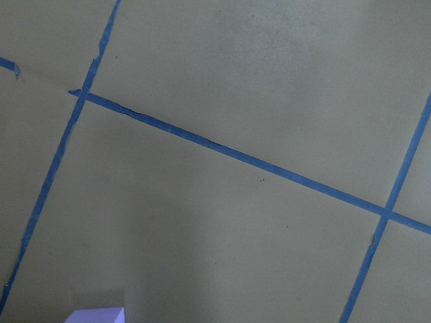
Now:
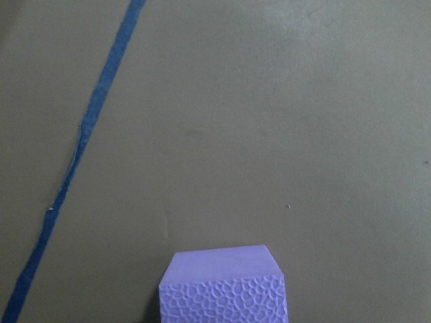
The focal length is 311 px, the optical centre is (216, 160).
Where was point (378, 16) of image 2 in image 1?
[193, 177]
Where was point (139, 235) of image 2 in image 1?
[55, 300]
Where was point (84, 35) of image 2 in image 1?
[23, 187]
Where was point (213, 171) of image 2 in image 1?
[96, 266]
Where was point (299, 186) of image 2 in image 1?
[144, 275]
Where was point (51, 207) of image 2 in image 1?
[7, 284]
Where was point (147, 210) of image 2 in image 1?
[60, 286]
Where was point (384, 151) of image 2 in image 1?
[193, 255]
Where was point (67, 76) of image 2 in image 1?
[14, 211]
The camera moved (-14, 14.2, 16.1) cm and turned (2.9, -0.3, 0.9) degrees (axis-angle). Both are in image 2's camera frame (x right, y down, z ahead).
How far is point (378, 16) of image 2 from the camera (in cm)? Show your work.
Same point in image 1: (193, 177)
Lens distortion: small
With the camera's turn undone = (193, 177) rotated by (-2.9, 0.3, -0.9) degrees = (195, 193)
Disparity in x = 195 - 378 = -183 px
Pixels from centre = 195 - 216 = -21 px
Depth = (focal length * move right - pixels from centre * move ahead) / disparity = (311 * (-14) - (-21) * 16.1) / (-183) = (-4354 - (-338.1)) / (-183) = -4015.9 / (-183) = 21.9 cm
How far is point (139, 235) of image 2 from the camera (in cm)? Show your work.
Same point in image 1: (55, 300)
Lens distortion: small
With the camera's turn undone = (55, 300) rotated by (-2.9, 0.3, -0.9) degrees = (55, 322)
Disparity in y = 322 - 235 = 87 px
Pixels from centre = 322 - 160 = 162 px
Depth = (focal length * move down - pixels from centre * move ahead) / disparity = (311 * 14.2 - 162 * 16.1) / 87 = (4416.2 - 2608.2) / 87 = 1808 / 87 = 20.8 cm
